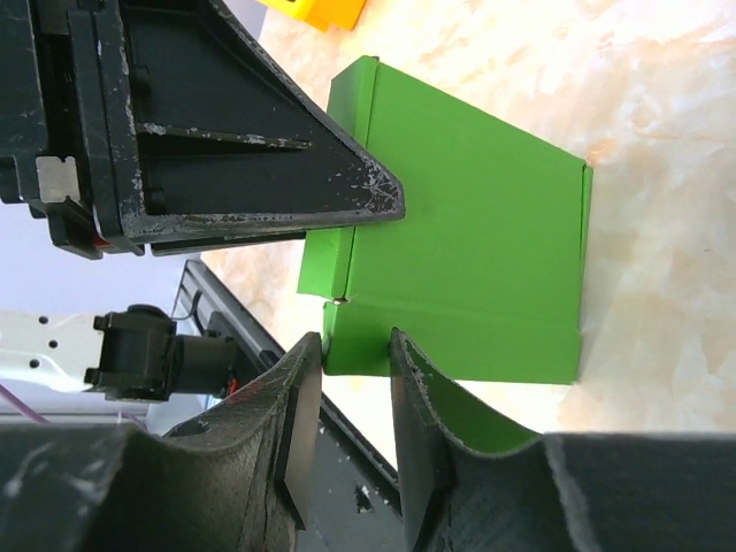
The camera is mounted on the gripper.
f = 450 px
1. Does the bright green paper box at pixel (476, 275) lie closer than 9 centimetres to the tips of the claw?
yes
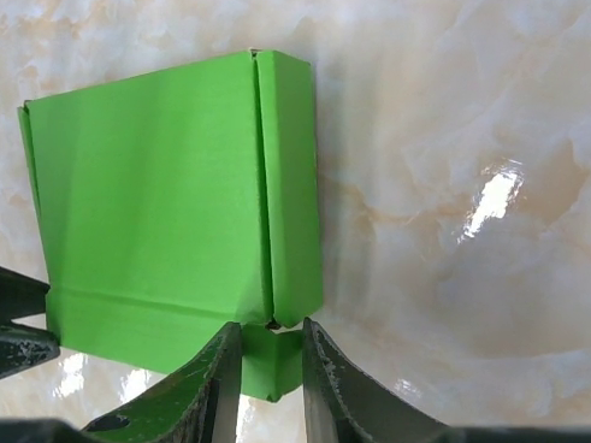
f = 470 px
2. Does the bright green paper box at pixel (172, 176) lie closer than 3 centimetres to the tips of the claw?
no
